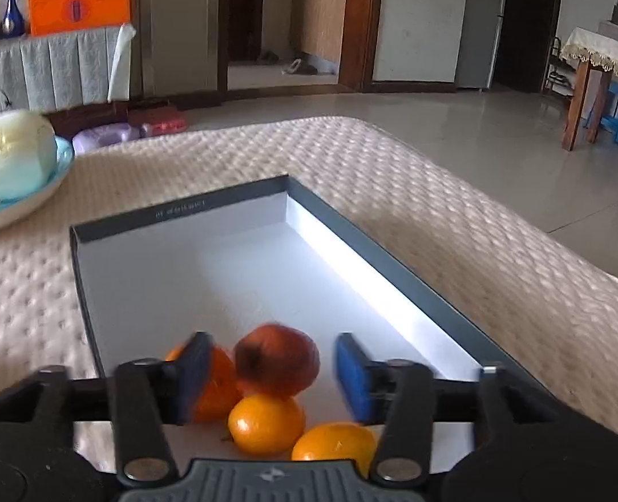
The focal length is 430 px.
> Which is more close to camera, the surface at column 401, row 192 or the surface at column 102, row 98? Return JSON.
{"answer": "surface at column 401, row 192"}
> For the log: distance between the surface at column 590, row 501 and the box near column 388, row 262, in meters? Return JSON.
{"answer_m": 0.21}
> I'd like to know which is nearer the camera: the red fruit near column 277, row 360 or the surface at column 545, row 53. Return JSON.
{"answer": "red fruit near column 277, row 360"}
